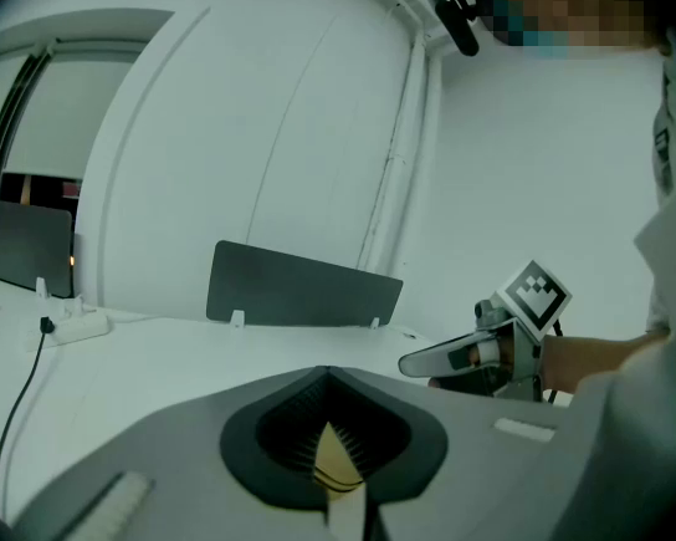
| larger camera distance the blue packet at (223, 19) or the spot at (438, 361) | no blue packet visible |
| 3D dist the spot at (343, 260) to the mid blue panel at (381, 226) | not in this picture |
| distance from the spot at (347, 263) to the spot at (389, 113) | 80.8 centimeters |
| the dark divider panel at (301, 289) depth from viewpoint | 60.3 centimeters |
